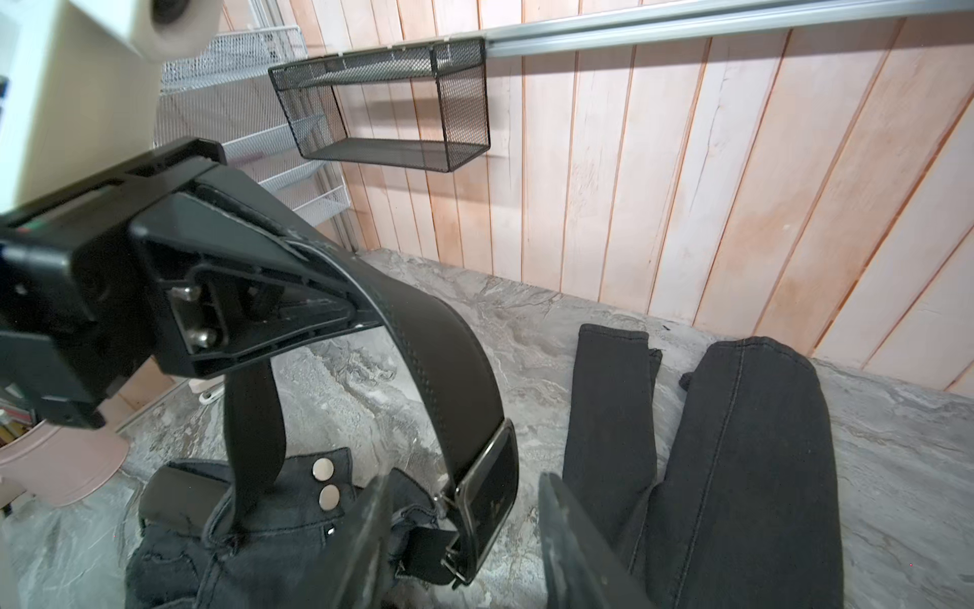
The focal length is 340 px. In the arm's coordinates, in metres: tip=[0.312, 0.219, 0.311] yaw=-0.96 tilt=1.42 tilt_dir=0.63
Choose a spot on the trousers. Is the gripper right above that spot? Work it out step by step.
Trousers: at (722, 534)
Going straight down, the gripper lands: below the image
Error right in the image ≈ 0.195 m
Error up in the image ≈ 0.093 m
Image right, in the arm's axes = (cos(yaw), sin(yaw)) = (cos(-0.96), sin(-0.96)) = (0.574, -0.819)
Image up, in the arm's axes = (-sin(yaw), cos(yaw)) = (0.819, 0.574)
Move = error right · image right + error up · image up = 0.195 · (0.574, -0.819) + 0.093 · (0.819, 0.574) = (0.188, -0.106) m
Target = tip + move = (0.312, 0.219) + (0.188, -0.106) = (0.500, 0.113) m
Length of the move = √(0.188² + (-0.106)²) = 0.216 m
Lined up (within 0.02 m)? 0.216 ≥ 0.02, so no
